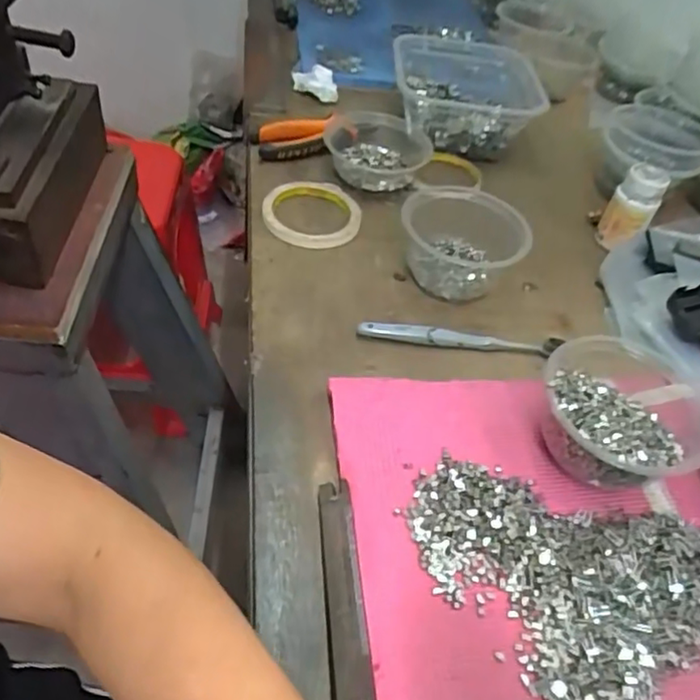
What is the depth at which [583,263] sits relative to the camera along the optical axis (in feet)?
2.135

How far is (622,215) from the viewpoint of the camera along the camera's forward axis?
63.1cm

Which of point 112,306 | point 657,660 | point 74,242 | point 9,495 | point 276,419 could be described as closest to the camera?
point 9,495

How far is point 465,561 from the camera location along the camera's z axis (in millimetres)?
396

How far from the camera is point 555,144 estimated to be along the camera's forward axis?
28.48 inches

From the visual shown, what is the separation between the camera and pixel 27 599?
29.5 cm

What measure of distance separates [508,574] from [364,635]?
104 mm

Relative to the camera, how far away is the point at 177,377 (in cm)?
104.9

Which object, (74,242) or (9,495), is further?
(74,242)

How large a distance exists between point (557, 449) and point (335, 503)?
159mm

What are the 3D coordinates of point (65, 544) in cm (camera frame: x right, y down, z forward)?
(-13.2, 9.1, 29.3)

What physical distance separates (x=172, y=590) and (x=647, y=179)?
0.558 m

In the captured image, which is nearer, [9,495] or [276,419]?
[9,495]

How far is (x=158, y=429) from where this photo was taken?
1203mm

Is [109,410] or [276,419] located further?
[109,410]

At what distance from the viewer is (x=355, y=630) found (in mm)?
347

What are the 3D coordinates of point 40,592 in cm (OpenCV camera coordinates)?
(-14.6, 11.5, 29.7)

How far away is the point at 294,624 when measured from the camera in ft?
1.215

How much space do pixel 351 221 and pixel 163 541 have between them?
38.9 cm

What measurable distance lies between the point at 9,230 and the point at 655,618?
0.552 metres

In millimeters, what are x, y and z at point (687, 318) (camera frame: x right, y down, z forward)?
(306, -28, 570)

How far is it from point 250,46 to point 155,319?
41.6 cm

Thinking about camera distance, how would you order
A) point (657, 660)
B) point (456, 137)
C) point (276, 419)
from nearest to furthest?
point (657, 660), point (276, 419), point (456, 137)
